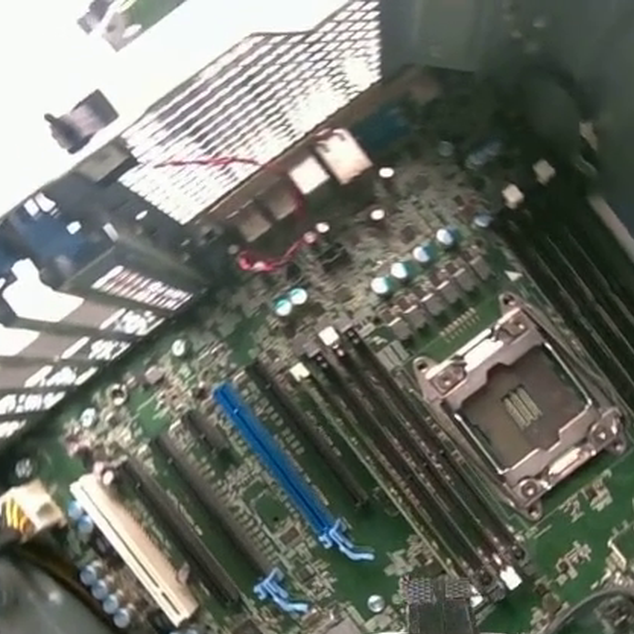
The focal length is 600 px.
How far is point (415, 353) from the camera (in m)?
0.311
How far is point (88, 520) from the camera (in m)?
0.298
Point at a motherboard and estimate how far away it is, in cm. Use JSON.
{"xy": [431, 379], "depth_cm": 30.6}
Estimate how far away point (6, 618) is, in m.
0.259
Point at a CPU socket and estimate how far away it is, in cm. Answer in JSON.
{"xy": [528, 406], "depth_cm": 31.0}
